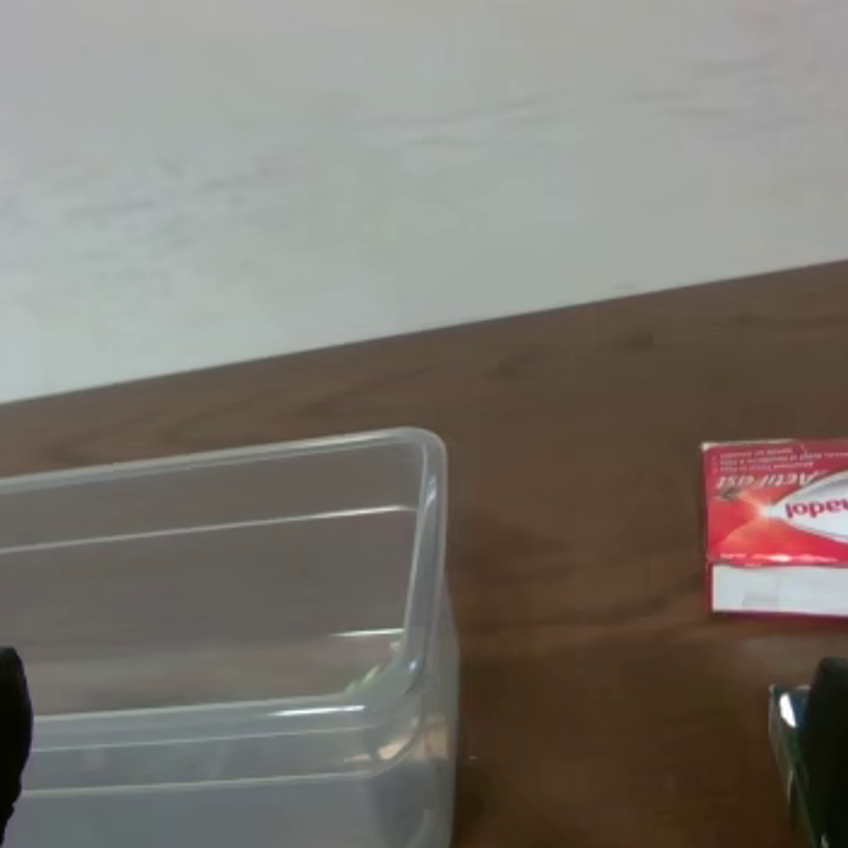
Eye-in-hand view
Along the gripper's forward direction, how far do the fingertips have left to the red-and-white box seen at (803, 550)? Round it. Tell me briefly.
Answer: 7 inches from the fingertips.
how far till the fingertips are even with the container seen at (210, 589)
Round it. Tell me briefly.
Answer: It's 8 inches.
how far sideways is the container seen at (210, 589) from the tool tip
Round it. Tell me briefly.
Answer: For the container seen at (210, 589): 3 inches left.
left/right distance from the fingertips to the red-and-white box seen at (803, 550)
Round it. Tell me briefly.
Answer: 6 inches right or so.
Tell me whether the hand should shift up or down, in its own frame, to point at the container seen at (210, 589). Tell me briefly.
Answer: Shift down.
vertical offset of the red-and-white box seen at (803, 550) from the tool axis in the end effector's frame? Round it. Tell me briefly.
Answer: Shift 4 inches down.
